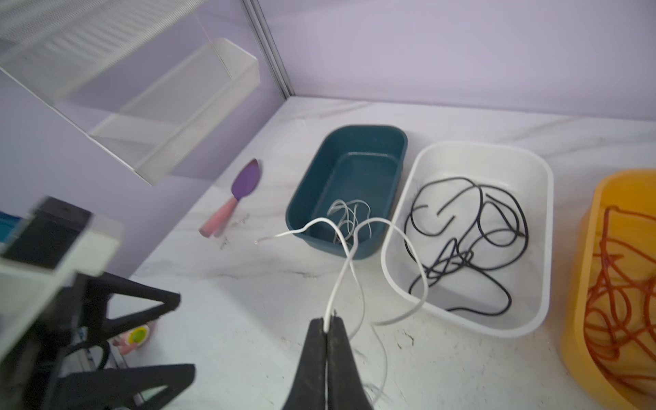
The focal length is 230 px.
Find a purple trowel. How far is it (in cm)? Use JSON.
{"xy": [247, 180], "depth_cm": 56.2}
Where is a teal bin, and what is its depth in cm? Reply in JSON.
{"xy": [356, 165], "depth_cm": 47.9}
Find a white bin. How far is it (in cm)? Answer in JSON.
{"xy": [511, 168], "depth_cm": 33.3}
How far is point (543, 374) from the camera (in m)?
0.24
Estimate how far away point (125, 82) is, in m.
0.46
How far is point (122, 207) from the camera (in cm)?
51.5
